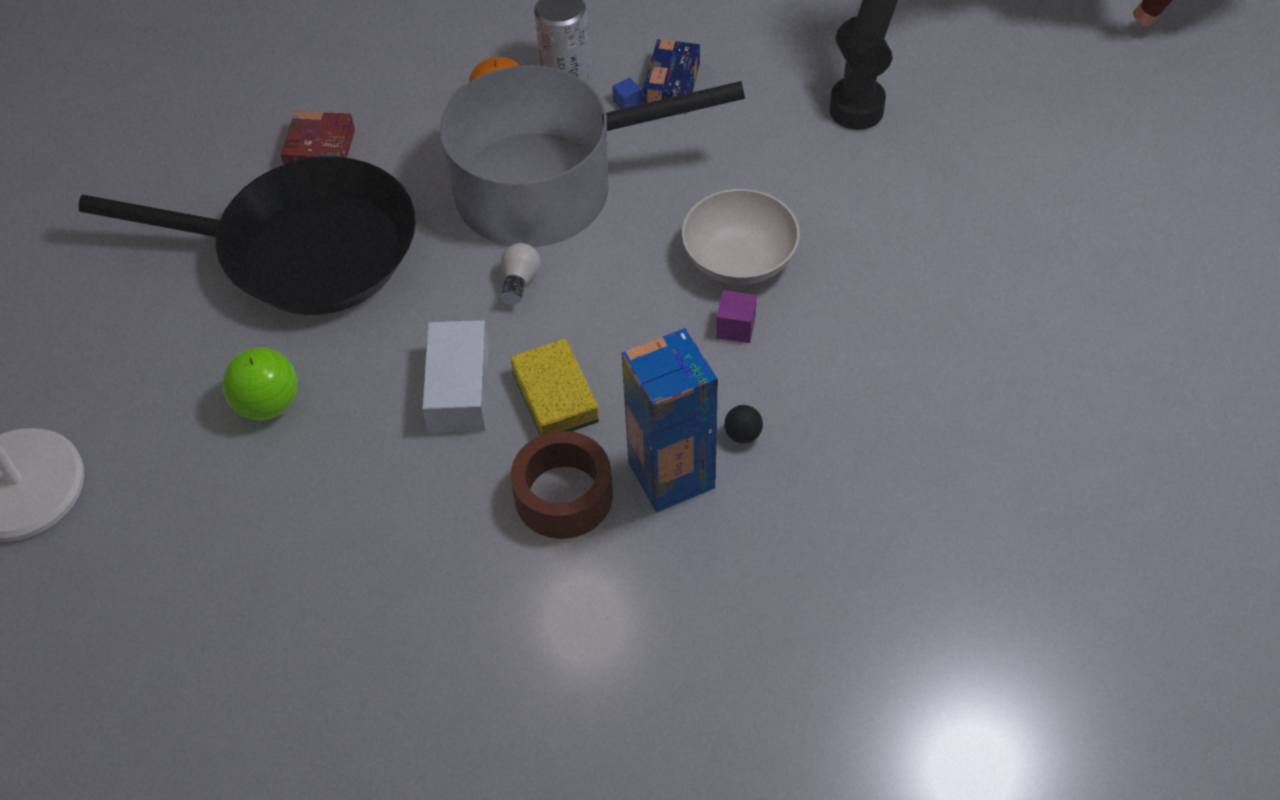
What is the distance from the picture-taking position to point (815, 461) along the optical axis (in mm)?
1719

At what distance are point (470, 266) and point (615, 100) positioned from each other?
1.063 feet

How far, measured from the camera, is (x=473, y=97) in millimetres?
1933

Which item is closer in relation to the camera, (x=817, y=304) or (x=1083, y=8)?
(x=817, y=304)

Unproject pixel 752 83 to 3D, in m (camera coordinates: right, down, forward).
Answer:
(0.148, -0.417, 2.065)

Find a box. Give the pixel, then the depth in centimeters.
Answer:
(670, 418), 155.5 centimeters

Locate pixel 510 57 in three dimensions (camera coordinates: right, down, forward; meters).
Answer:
(-0.174, -0.461, 2.107)

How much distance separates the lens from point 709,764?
152.0 cm

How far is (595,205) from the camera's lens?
1915 mm

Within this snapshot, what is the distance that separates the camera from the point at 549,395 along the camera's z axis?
1.74 m

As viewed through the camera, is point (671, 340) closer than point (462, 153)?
Yes

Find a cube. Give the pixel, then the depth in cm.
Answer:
[736, 316], 178.9 cm

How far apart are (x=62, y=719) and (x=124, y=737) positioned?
6.9 cm

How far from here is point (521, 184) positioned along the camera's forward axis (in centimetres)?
181.6

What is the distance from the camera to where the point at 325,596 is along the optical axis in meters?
1.64

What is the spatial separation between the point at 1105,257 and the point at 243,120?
1109mm

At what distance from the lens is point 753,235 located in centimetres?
190.5

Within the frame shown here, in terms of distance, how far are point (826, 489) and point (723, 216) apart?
395 millimetres

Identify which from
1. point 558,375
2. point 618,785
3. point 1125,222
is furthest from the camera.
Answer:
point 1125,222
